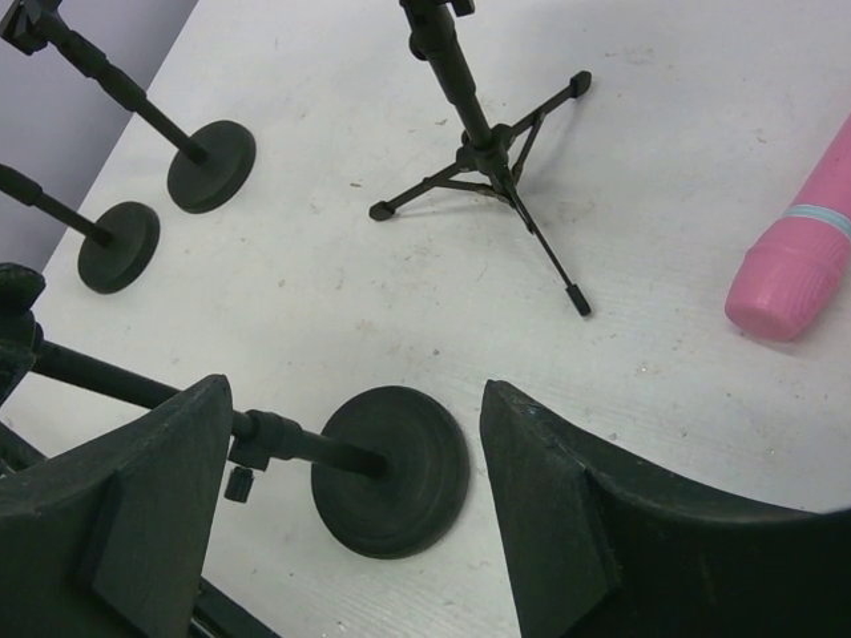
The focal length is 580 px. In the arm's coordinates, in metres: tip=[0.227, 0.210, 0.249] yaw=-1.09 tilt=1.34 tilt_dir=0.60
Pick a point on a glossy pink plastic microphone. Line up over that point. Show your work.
Glossy pink plastic microphone: pixel (783, 286)
Going straight down, the gripper lands at: (548, 503)
Error right in the picture ≈ 0.143 m
Error up in the picture ≈ 0.095 m
Picture right, in the arm's axes = (cos(yaw), sin(yaw)) = (cos(-1.09), sin(-1.09)) = (0.462, -0.887)
Picture up, in the arm's axes = (-sin(yaw), cos(yaw)) = (0.887, 0.462)
Move = error right × picture right + error up × picture up = 0.143 × (0.462, -0.887) + 0.095 × (0.887, 0.462) = (0.150, -0.083) m
Target = tip + move = (0.227, 0.210) + (0.150, -0.083) = (0.377, 0.127) m
Length of the move = √(0.150² + (-0.083)²) = 0.171 m
Lined up already (within 0.02 m)? 0.171 ≥ 0.02, so no
